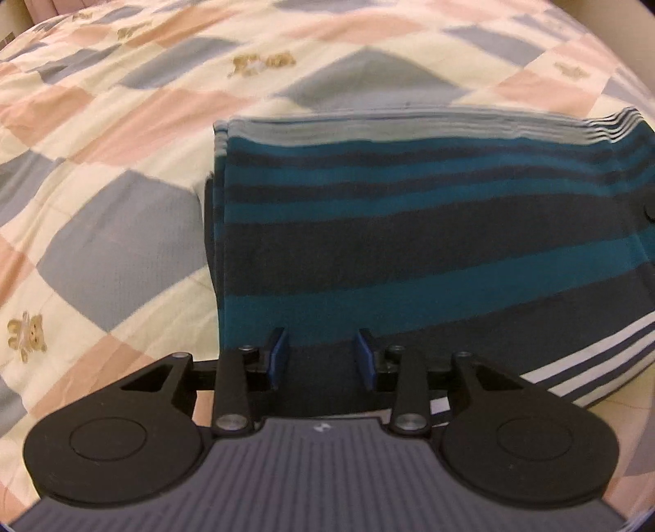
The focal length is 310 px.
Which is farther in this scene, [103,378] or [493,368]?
[103,378]

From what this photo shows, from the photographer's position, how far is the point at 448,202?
7.26 inches

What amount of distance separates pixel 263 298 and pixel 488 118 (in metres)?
0.23

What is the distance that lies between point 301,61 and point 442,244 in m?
0.25

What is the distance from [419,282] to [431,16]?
0.46 m

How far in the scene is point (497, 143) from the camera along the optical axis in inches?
7.98

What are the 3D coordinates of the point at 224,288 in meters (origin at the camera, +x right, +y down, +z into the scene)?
(-0.056, 0.013, 0.166)

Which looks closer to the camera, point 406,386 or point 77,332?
point 406,386

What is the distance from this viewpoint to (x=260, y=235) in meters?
0.18

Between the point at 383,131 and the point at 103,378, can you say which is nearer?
the point at 103,378

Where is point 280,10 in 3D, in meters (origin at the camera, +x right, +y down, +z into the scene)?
(-0.068, -0.389, 0.349)

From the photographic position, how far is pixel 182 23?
0.35 metres

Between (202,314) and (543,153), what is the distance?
29.0cm

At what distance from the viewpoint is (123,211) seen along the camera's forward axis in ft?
0.67

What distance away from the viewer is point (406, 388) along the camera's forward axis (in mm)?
74

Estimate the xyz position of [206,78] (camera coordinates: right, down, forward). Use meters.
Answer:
(-0.133, -0.210, 0.282)

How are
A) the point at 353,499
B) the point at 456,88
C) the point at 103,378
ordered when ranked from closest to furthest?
the point at 353,499, the point at 103,378, the point at 456,88

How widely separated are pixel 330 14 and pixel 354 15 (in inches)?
1.45

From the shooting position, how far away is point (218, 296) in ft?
0.55

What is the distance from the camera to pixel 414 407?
65mm

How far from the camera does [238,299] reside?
163mm

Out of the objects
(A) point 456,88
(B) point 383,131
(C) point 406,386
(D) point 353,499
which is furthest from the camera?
(A) point 456,88

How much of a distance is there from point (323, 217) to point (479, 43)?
398 millimetres
